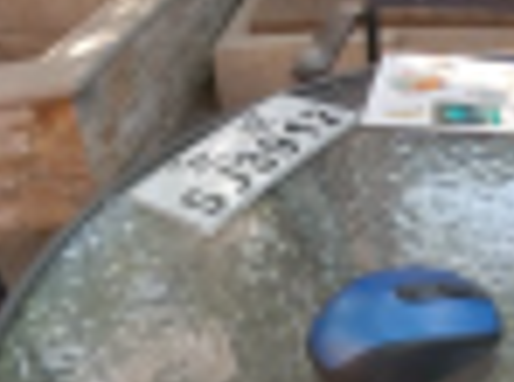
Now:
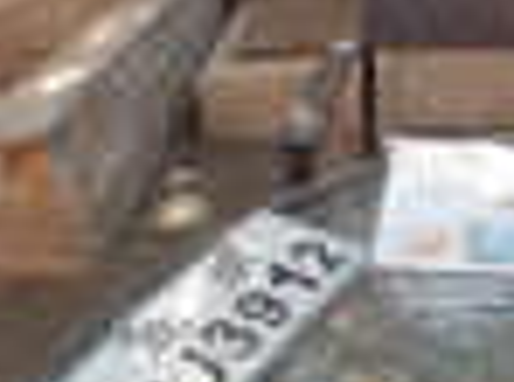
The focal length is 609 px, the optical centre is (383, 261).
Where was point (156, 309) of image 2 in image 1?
[196, 149]
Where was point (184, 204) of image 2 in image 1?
hidden
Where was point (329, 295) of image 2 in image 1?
[329, 139]
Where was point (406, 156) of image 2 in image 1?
[392, 63]
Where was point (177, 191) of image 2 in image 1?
hidden
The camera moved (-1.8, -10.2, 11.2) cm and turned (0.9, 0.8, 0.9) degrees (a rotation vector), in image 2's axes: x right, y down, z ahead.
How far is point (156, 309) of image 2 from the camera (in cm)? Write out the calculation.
Same point in image 1: (196, 149)
Lens distortion: too large to triangulate
Estimated depth ≈ 32.7 cm
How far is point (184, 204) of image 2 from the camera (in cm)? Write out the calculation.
Same point in image 1: hidden, so can't triangulate
Estimated depth ≈ 175.1 cm
